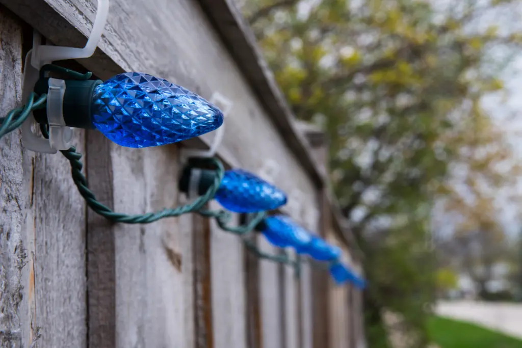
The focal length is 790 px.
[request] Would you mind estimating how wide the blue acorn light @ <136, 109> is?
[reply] Approximately 2.8 cm.
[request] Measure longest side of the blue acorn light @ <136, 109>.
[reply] Approximately 7.1 cm.
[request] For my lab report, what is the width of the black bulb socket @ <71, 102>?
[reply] Approximately 1.8 cm.
